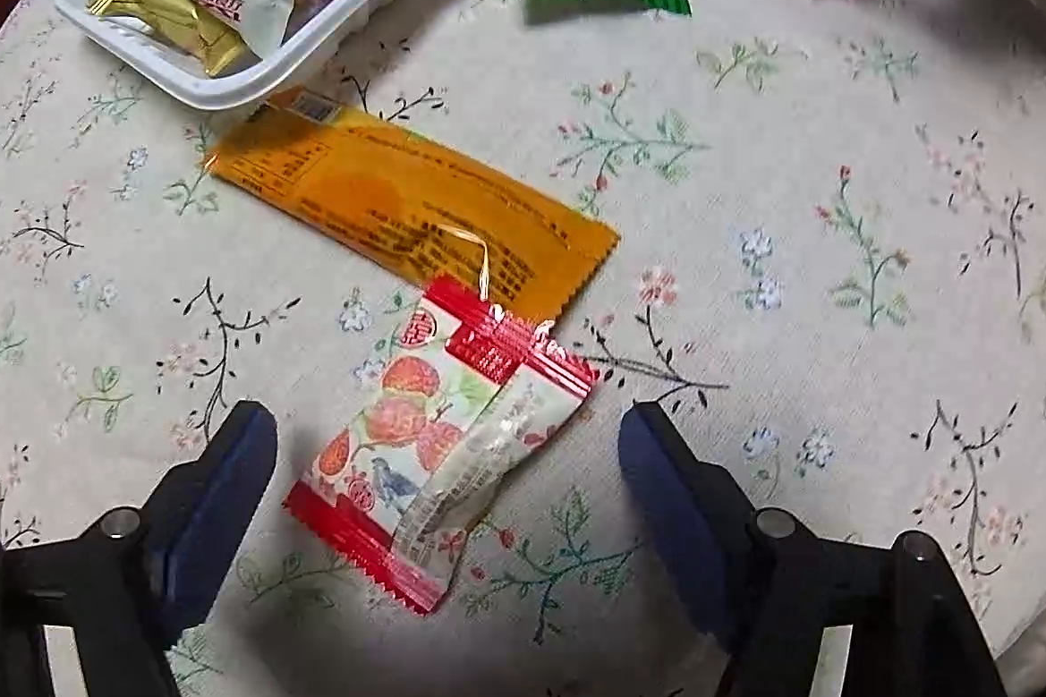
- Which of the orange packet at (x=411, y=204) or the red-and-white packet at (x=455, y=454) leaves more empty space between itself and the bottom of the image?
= the orange packet
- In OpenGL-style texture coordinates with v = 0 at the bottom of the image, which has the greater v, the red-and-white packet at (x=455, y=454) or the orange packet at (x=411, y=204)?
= the orange packet
